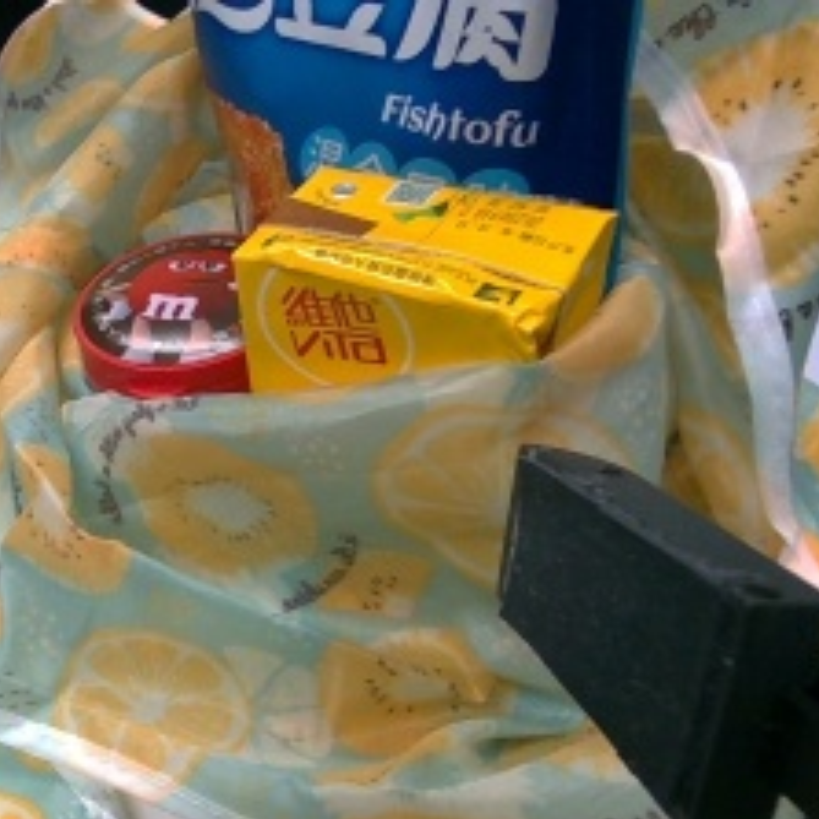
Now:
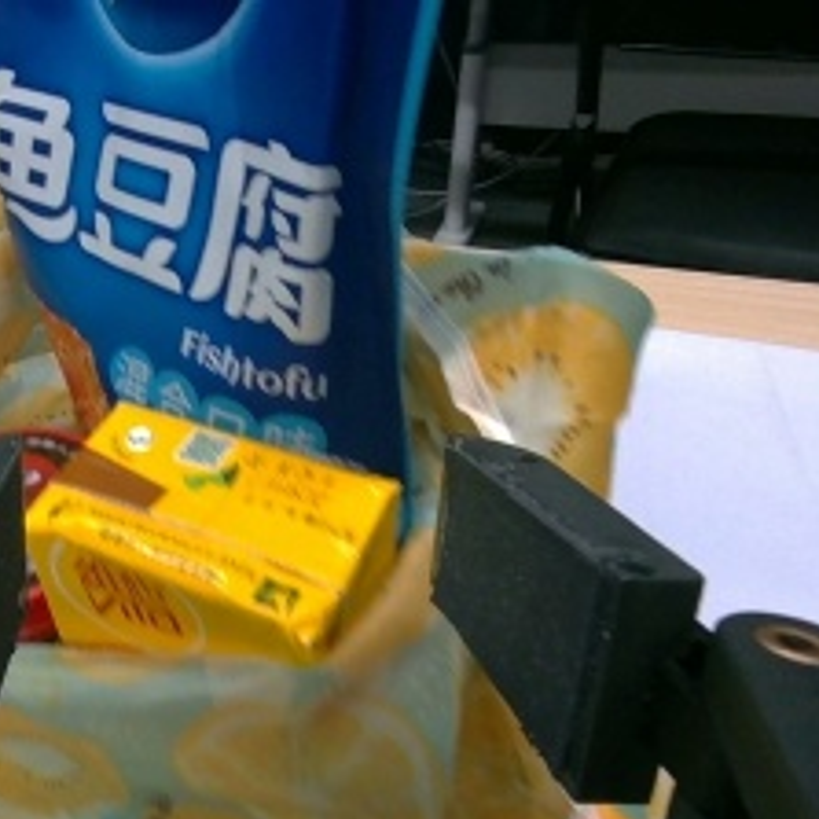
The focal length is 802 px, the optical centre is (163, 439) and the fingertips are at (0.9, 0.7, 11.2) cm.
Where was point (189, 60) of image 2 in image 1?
out of view
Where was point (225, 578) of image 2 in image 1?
[443, 282]
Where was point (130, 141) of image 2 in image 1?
out of view
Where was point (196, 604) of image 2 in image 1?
[409, 311]
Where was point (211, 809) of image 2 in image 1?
[397, 553]
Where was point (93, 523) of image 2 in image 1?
[305, 250]
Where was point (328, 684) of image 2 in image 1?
[544, 384]
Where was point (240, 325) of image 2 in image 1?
[450, 74]
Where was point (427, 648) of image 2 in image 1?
[638, 372]
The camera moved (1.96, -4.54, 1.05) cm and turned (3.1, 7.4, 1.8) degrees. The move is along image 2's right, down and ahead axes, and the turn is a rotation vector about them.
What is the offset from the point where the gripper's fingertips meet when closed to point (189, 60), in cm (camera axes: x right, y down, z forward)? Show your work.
In image 1: out of view, so can't triangulate
Estimated depth ≈ 16.4 cm
Right of the camera = (x - centre x) · depth / focal length = (189 - 163) · 16.4 / 802 = 0.5 cm
Down from the camera = (y - centre y) · depth / focal length = (60 - 439) · 16.4 / 802 = -7.8 cm
Offset = (right, down, depth) - fingertips = (0.5, -7.8, 16.4) - (0.9, 0.7, 11.2) = (-0.4, -8.5, 5.2) cm
Between the fingers? no
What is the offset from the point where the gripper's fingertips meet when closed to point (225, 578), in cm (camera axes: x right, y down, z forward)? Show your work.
In image 1: (443, 282)
Lens distortion: small
Without the rotation = (443, 282) rotated by (-3.1, -7.4, -1.8) degrees = (325, 325)
Parallax in y = 325 - 578 = -253 px
Pixels from centre = 325 - 439 = -114 px
Depth = (focal length · move down - pixels from centre · move ahead) / parallax = (802 · (-4.54) - (-114) · 1.05) / (-253) = (-3641.08 - (-119.7)) / (-253) = -3521.38 / (-253) = 13.9 cm
Right of the camera = (x - centre x) · depth / focal length = (225 - 163) · 13.9 / 802 = 1.1 cm
Down from the camera = (y - centre y) · depth / focal length = (578 - 439) · 13.9 / 802 = 2.4 cm
Offset = (right, down, depth) - fingertips = (1.1, 2.4, 13.9) - (0.9, 0.7, 11.2) = (0.2, 1.7, 2.7) cm
Between the fingers? no
